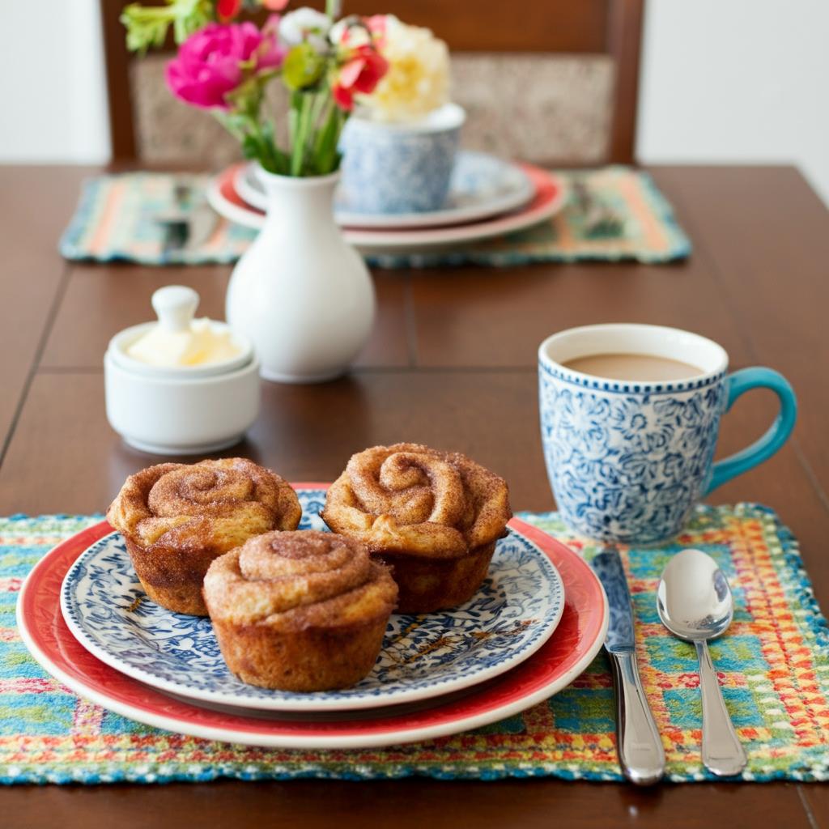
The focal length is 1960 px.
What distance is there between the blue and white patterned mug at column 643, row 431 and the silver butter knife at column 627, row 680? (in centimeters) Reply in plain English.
Going straight from the blue and white patterned mug at column 643, row 431 to the silver butter knife at column 627, row 680 covers 16.9 cm.
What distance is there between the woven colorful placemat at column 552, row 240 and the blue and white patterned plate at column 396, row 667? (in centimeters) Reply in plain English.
Going straight from the woven colorful placemat at column 552, row 240 to the blue and white patterned plate at column 396, row 667 covers 70.1 cm.
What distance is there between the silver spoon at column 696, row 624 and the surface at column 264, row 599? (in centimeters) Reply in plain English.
Going straight from the silver spoon at column 696, row 624 to the surface at column 264, row 599 covers 22.1 cm.
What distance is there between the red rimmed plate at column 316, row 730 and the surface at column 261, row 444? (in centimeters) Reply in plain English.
Going straight from the red rimmed plate at column 316, row 730 to the surface at column 261, row 444 covers 35.3 cm.
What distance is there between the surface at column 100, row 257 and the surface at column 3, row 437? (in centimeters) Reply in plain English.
Going straight from the surface at column 100, row 257 to the surface at column 3, row 437 covers 32.5 cm.
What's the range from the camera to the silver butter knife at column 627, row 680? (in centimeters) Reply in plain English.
Looking through the camera, the silver butter knife at column 627, row 680 is about 86.0 cm away.
